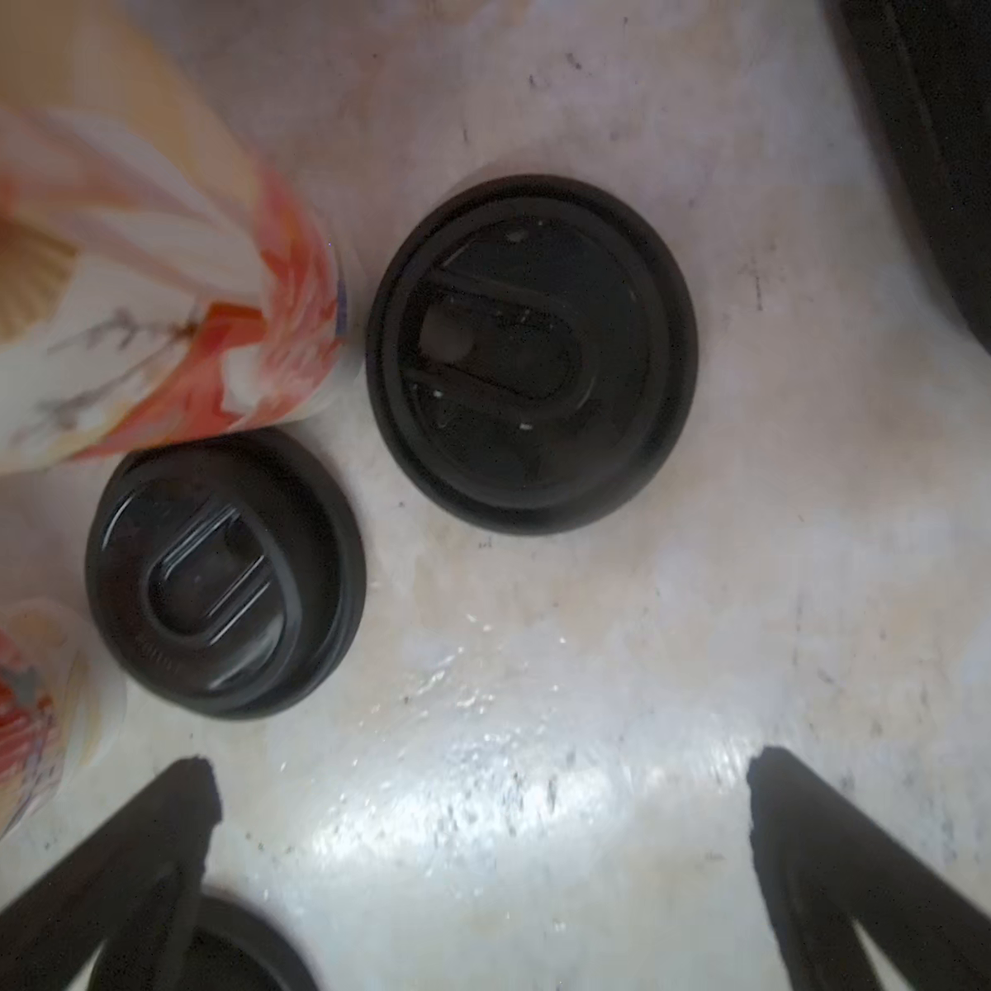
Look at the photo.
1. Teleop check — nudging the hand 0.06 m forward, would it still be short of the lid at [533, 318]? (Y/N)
Y
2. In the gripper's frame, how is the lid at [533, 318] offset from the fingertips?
right 0.013 m / up 0.061 m / forward 0.080 m
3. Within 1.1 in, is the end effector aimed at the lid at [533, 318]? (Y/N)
N
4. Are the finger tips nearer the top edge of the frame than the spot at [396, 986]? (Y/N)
Y
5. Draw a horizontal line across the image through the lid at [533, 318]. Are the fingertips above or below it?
below
